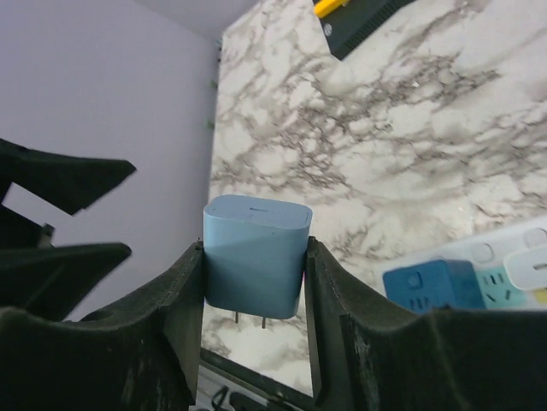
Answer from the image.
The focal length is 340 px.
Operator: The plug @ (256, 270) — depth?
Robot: 13 centimetres
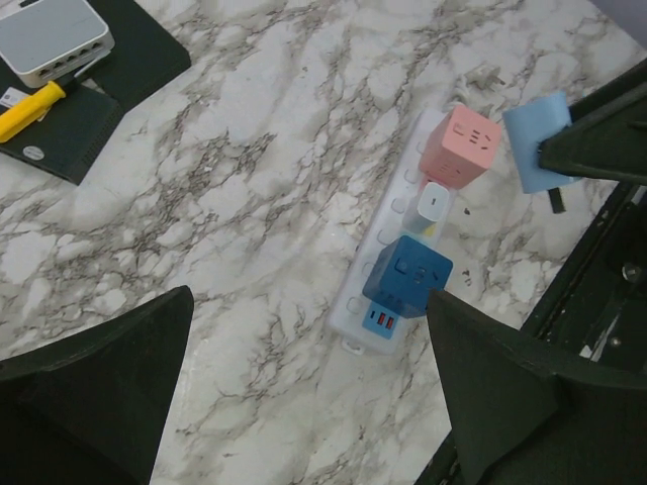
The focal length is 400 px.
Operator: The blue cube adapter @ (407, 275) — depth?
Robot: 37 centimetres
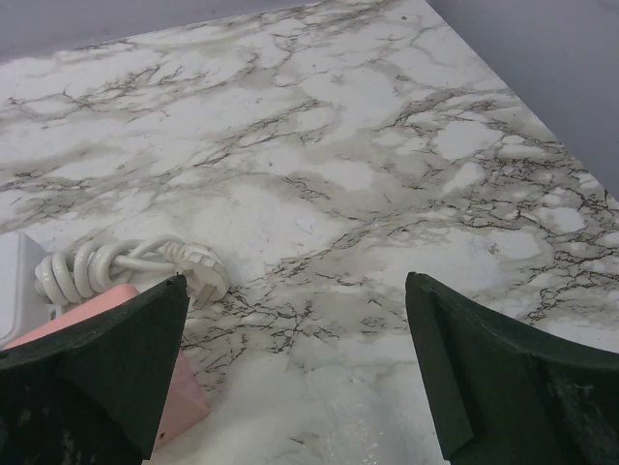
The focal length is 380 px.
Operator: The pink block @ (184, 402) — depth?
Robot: 18 centimetres
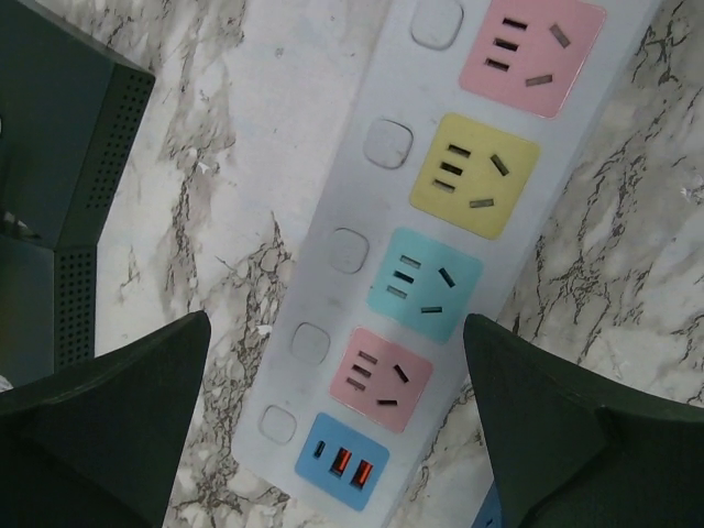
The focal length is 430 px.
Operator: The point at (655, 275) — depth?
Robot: 16 centimetres
